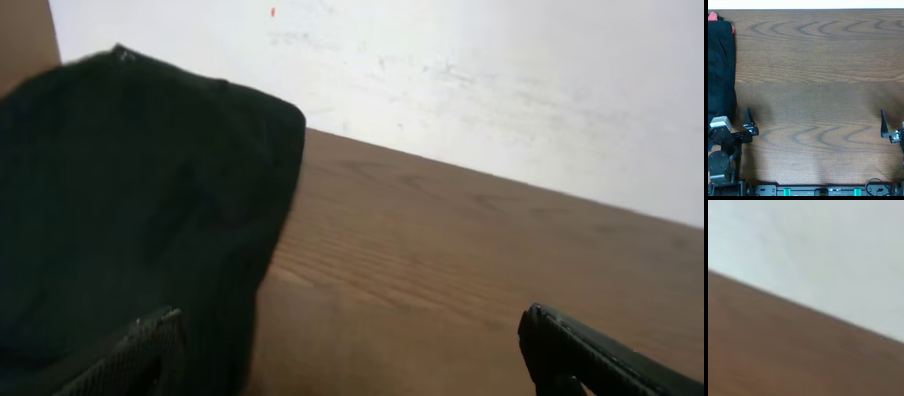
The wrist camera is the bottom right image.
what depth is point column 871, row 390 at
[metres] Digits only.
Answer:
0.448
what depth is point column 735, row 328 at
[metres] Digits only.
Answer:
0.492
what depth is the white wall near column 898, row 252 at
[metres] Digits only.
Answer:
0.569
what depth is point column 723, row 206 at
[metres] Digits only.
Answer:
0.619
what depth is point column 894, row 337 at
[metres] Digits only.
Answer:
0.628
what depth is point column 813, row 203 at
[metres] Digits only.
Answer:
0.576
